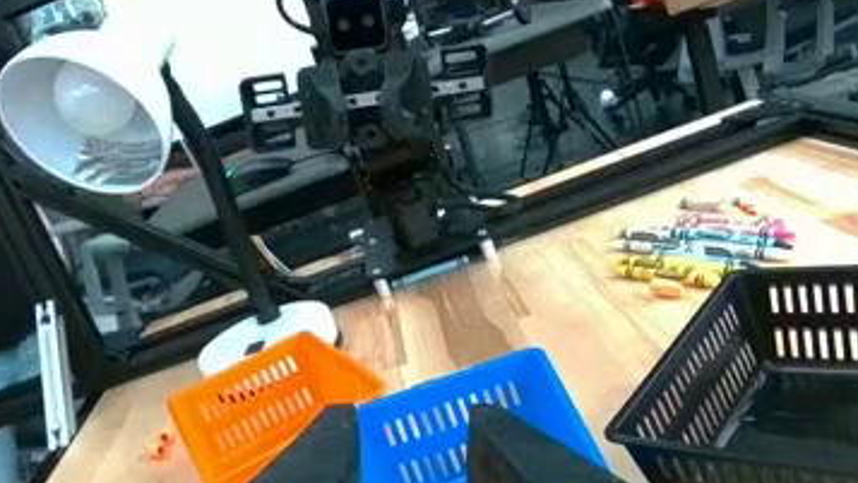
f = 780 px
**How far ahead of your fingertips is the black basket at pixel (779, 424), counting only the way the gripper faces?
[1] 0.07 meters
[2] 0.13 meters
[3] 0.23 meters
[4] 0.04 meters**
3

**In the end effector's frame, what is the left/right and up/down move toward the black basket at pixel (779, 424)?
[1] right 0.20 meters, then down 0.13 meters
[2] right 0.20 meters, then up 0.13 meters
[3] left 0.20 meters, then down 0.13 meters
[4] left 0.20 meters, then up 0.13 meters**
1

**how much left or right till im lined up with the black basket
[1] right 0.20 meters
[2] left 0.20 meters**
1

